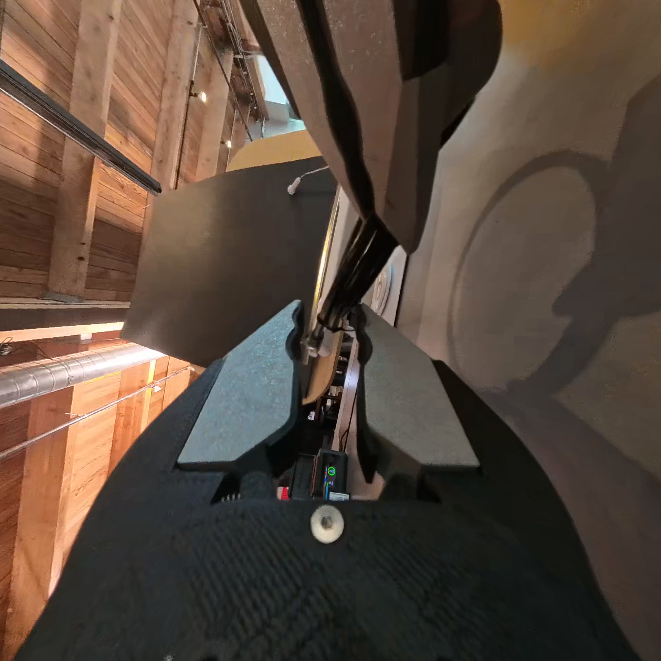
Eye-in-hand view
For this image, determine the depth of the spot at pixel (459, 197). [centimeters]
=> ~23.2 cm
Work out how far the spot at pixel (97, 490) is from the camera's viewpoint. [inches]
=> ~154.6 in
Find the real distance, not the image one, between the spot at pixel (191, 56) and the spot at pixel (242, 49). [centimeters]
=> ~167.7 cm
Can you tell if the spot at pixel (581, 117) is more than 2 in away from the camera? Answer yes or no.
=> yes
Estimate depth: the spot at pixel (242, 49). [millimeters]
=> ~4829 mm
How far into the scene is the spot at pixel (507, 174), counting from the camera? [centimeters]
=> ~16.8 cm
